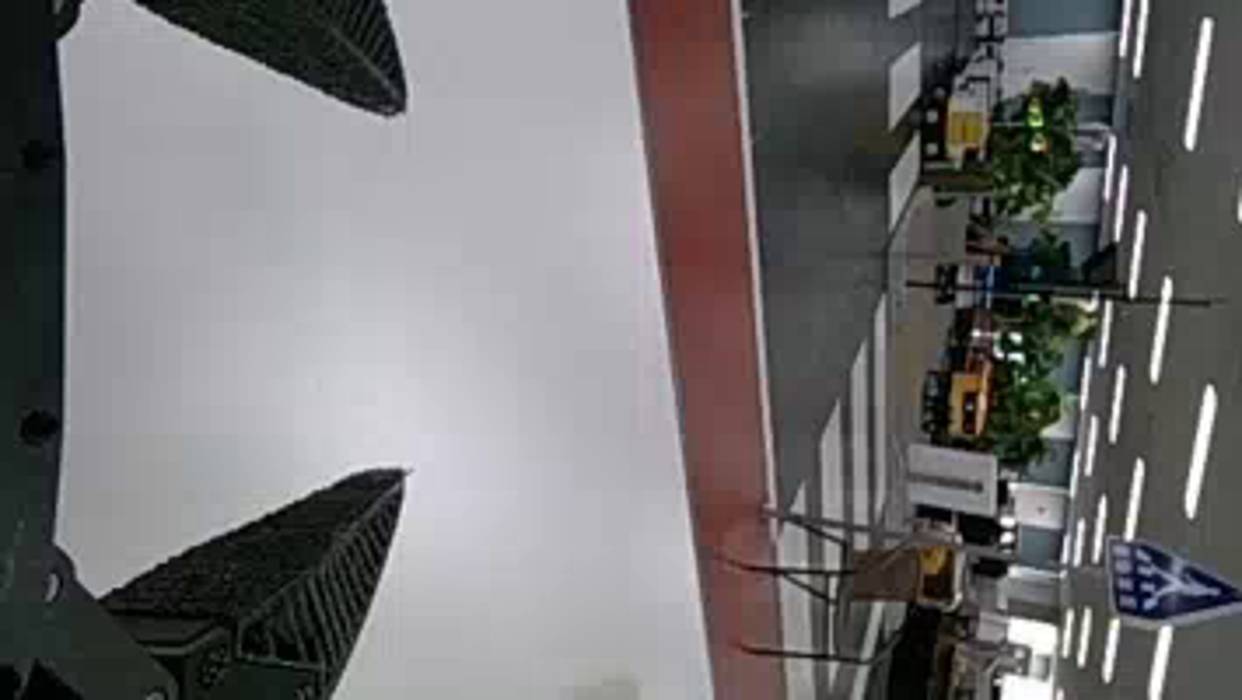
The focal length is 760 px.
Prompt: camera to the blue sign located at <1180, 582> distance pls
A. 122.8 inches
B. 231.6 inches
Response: A

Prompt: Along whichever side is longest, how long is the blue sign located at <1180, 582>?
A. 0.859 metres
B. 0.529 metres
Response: B

